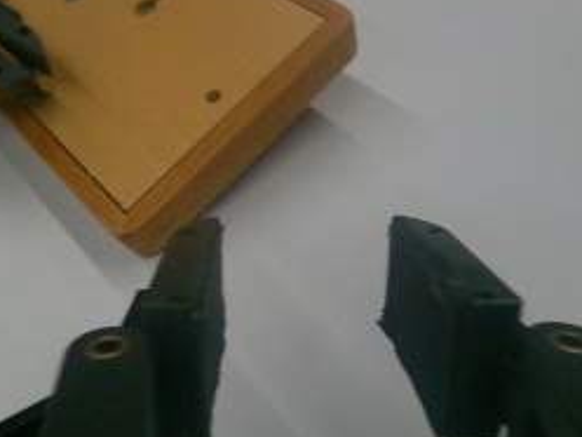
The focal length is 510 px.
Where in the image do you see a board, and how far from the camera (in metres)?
(177,69), 0.196 metres

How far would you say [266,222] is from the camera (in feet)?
0.66

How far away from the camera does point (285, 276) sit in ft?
0.61

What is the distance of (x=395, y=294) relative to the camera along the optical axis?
9.8 cm

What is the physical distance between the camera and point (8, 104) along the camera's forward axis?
0.21m

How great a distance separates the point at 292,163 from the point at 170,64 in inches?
2.52

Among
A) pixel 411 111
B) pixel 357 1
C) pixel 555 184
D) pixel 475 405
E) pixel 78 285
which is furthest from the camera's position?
pixel 357 1

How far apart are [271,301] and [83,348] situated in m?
0.12

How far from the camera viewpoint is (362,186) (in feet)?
0.69

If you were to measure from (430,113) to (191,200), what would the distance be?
0.396 ft

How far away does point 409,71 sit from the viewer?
255 mm

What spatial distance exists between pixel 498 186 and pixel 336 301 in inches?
3.35

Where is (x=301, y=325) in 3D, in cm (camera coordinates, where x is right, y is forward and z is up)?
(0.3, 17.5, -3.7)

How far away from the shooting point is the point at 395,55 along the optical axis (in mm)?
262

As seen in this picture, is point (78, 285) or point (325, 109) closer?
point (78, 285)

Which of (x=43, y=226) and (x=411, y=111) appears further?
(x=411, y=111)

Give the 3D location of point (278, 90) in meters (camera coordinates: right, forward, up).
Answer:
(-0.005, 0.182, 0.046)

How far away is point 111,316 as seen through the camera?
177 millimetres
